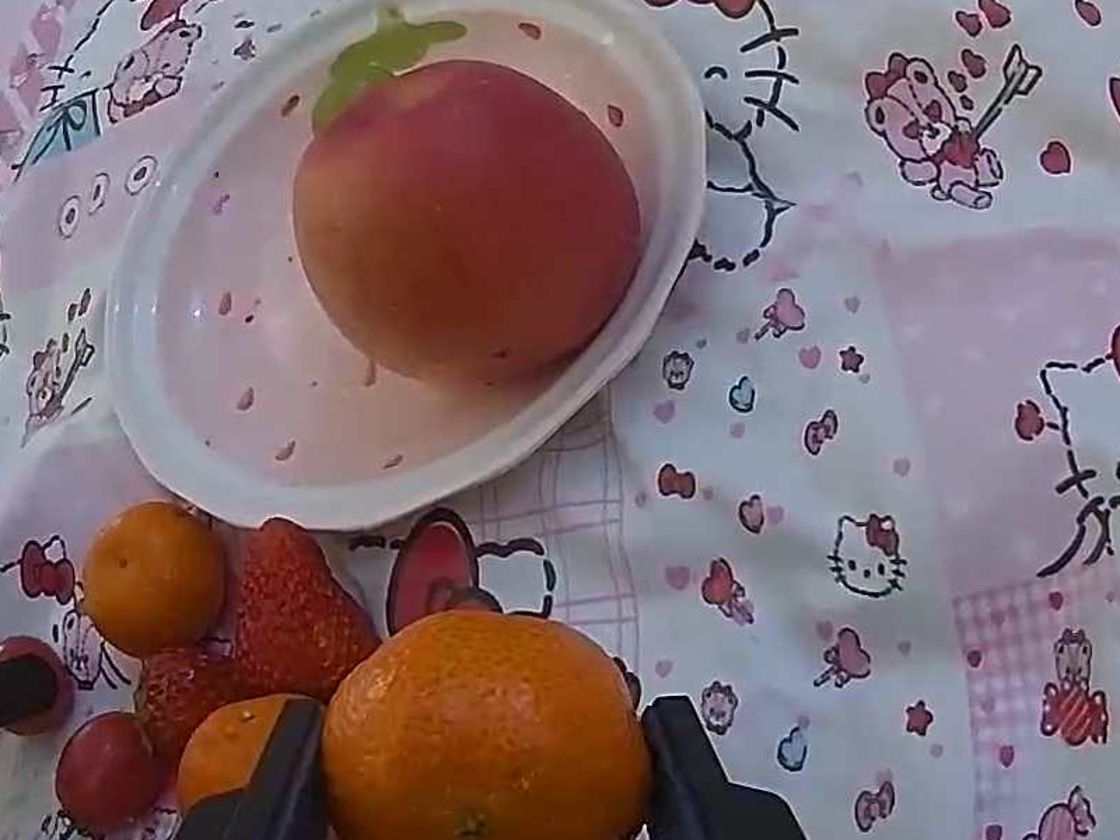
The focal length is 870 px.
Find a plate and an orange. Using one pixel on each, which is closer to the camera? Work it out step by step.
Plate: at (186, 427), depth ~ 25.2 cm
Orange: at (485, 767), depth ~ 9.4 cm
Depths: 9.4 < 25.2
Closer to the camera: orange
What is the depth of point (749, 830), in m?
0.08
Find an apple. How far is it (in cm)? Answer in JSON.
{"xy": [469, 220], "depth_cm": 17.5}
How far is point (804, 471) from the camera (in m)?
0.18
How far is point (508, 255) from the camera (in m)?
0.18
